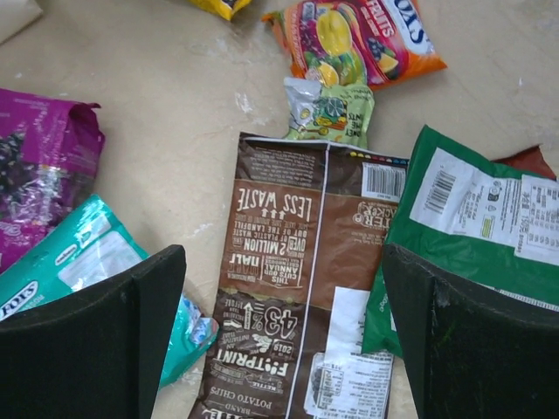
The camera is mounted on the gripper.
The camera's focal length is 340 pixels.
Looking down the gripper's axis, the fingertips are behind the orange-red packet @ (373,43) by 0.240 m.
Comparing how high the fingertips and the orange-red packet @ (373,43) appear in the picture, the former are lower.
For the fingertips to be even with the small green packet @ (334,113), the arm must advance 0.184 m.
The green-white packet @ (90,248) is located 0.202 m from the end effector's fingertips.
